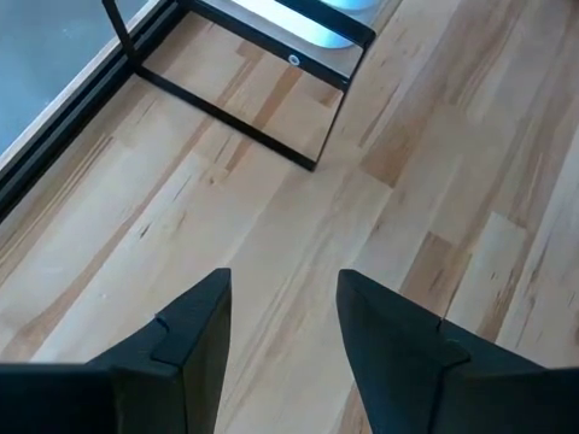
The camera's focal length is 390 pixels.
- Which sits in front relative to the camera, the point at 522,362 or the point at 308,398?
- The point at 522,362
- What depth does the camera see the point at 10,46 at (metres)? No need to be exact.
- Roughly 1.38 m
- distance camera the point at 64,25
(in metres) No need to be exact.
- Roughly 1.44 m
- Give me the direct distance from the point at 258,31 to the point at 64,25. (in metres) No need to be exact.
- Roughly 1.61 m
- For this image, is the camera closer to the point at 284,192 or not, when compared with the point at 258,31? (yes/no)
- No
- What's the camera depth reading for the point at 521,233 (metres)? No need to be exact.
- Roughly 0.38 m
